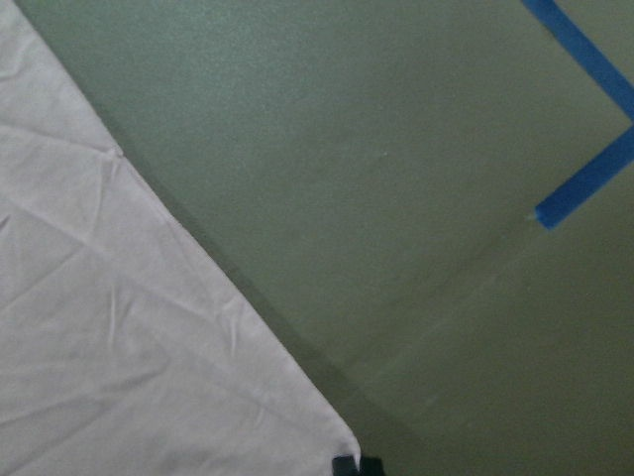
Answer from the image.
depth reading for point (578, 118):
0.179 meters.
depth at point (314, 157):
0.177 meters.
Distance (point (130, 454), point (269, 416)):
0.051 meters.
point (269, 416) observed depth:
0.164 meters.
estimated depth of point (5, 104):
0.179 meters.
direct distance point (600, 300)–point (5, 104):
0.241 meters.
